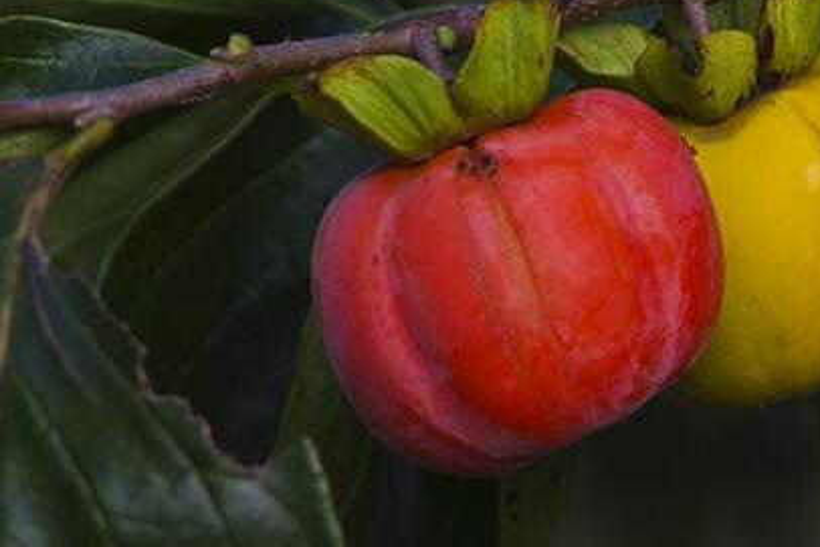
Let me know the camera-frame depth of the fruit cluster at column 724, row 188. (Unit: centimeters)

The distance from the camera to the fruit cluster at column 724, row 188 is 65.8 centimeters.

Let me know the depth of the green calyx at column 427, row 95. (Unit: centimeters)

The distance from the camera to the green calyx at column 427, row 95 is 62.7 centimeters.

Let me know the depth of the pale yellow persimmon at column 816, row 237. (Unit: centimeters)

The distance from the camera to the pale yellow persimmon at column 816, row 237 is 65.6 centimeters.

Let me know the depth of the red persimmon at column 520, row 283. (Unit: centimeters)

The distance from the camera to the red persimmon at column 520, row 283 is 61.6 centimeters.

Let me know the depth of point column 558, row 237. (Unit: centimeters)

The distance from the camera to point column 558, row 237 is 61.8 centimeters.

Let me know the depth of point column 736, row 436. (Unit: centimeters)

The distance from the camera to point column 736, row 436 is 94.0 centimeters.

